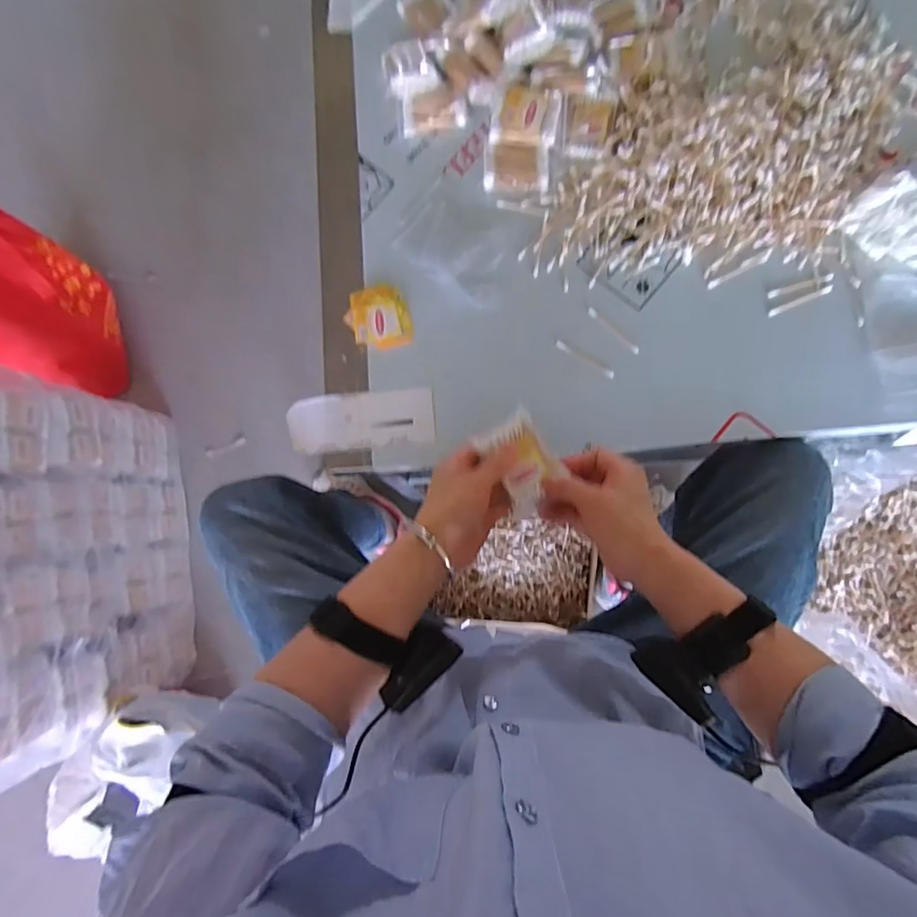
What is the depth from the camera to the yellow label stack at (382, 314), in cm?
60.4
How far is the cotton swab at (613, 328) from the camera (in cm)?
58.8
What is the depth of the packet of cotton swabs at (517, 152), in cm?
59.3
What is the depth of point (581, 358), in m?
0.587
